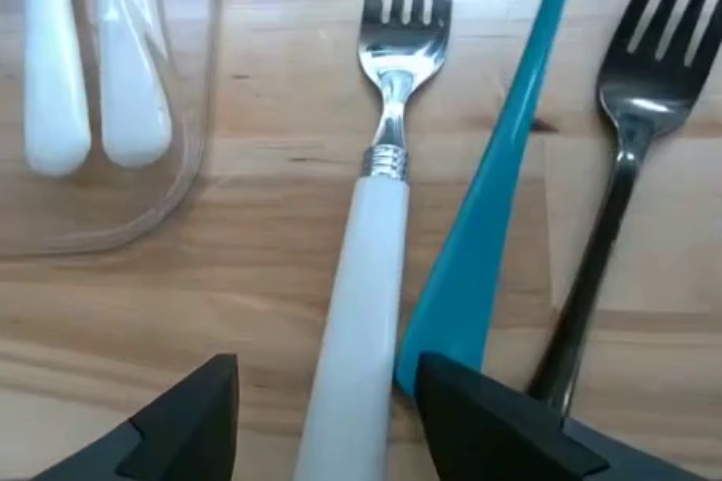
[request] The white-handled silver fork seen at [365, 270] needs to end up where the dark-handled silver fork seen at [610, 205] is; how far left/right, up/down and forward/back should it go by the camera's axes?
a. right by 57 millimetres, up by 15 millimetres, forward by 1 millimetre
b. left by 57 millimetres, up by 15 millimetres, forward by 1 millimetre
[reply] a. right by 57 millimetres, up by 15 millimetres, forward by 1 millimetre
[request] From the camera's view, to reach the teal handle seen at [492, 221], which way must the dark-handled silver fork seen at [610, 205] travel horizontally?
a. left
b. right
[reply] a. left
